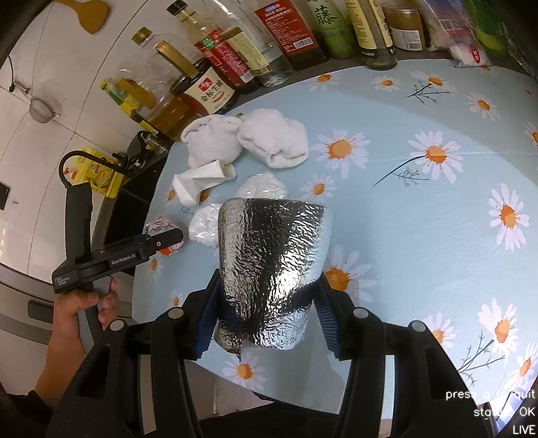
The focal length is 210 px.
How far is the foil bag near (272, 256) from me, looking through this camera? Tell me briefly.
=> 3.8 inches from the camera.
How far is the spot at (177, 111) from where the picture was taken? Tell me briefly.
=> 14.7 inches, roughly.
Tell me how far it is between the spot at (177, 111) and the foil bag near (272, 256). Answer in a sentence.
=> It comes to 16.9 inches.
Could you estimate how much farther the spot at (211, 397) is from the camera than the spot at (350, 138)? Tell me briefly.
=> Roughly 32.6 inches farther from the camera.
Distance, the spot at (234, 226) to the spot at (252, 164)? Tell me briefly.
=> 7.2 inches
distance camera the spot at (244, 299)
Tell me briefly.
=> 3.7 inches.
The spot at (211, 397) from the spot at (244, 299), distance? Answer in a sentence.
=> I'd say 60.8 inches.
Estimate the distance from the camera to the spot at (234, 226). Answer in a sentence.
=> It's roughly 4.0 inches from the lens.
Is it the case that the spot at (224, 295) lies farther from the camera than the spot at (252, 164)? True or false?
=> False.
